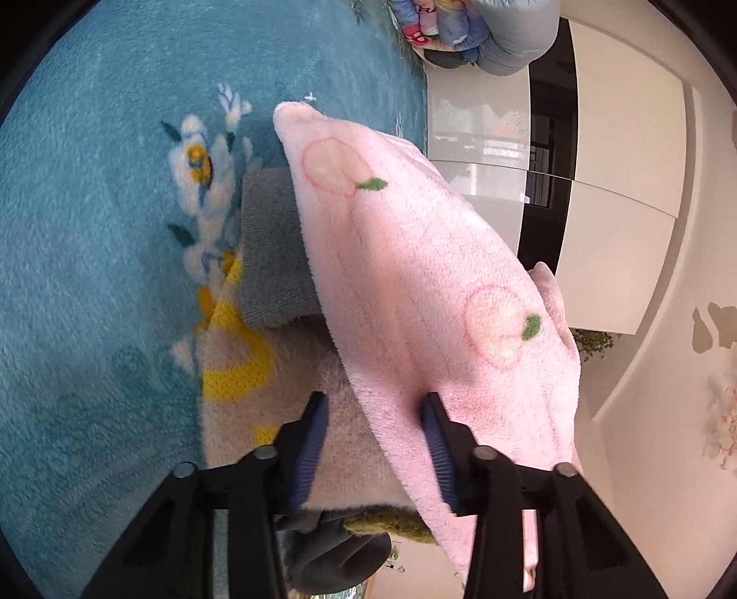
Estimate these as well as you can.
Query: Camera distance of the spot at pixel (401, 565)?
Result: about 58.0 inches
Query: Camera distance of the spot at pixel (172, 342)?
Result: about 4.4 inches
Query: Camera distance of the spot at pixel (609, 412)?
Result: about 80.2 inches
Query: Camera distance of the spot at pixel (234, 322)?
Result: about 5.5 inches
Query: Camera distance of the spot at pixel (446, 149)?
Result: about 49.5 inches
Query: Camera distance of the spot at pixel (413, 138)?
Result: about 28.7 inches
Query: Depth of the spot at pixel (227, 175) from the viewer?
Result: about 5.2 inches
